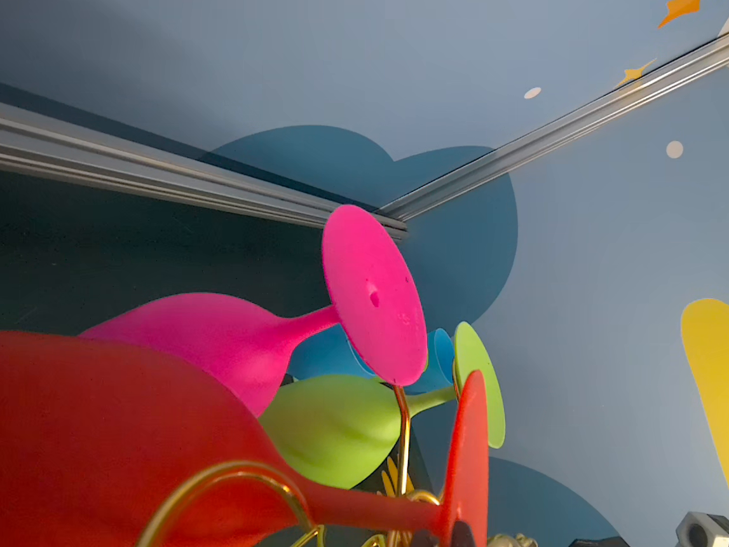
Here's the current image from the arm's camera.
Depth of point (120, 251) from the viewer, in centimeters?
Looks like 44.9 centimeters.
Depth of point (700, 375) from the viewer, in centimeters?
Looks like 61.7 centimeters.
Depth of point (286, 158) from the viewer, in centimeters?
Looks like 58.1 centimeters.
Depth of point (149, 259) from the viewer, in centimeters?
Looks like 47.2 centimeters.
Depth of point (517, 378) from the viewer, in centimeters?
Looks like 76.7 centimeters.
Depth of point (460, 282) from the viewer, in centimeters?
Looks like 82.1 centimeters.
